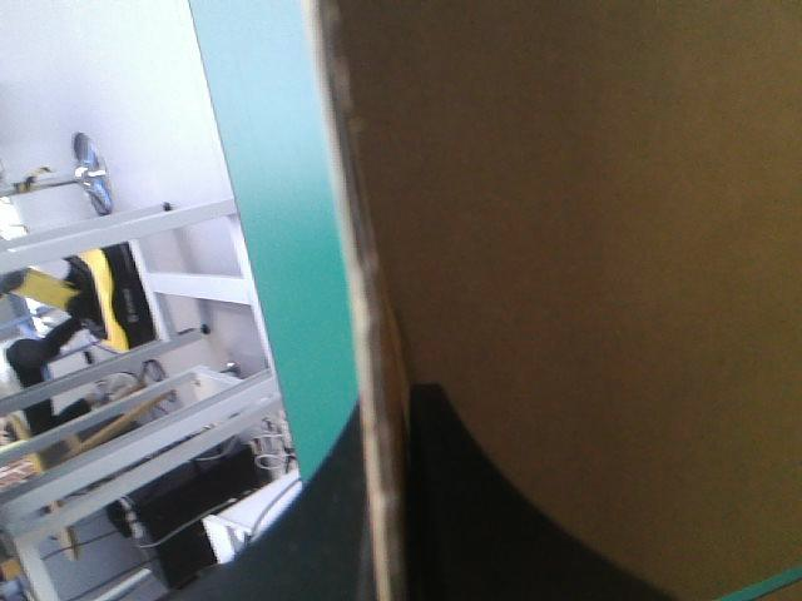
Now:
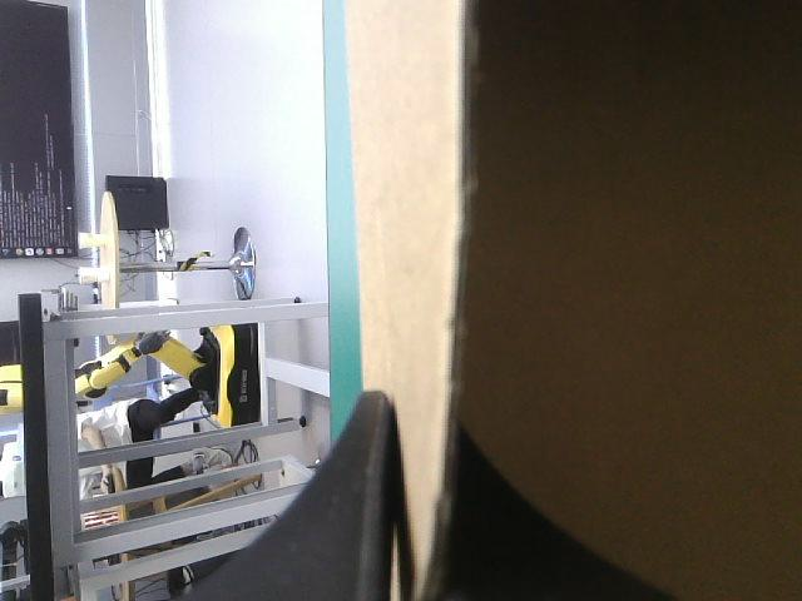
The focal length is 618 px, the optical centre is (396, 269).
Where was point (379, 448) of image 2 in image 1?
on the gripper
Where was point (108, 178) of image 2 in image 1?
out of view
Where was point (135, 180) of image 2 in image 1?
out of view
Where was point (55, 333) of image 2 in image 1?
out of view
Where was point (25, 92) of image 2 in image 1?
out of view
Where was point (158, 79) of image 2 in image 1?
out of view
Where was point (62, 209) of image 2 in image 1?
out of view
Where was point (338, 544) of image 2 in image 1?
on the gripper
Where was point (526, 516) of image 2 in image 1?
on the gripper
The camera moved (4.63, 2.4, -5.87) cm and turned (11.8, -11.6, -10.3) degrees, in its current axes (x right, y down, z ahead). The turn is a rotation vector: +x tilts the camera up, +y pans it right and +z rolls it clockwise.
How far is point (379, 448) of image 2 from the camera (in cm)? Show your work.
In image 1: it moves with the camera, so can't triangulate
Depth ~ 9.1 cm
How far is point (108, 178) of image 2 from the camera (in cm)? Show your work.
In image 1: out of view, so can't triangulate
Depth ~ 364.4 cm
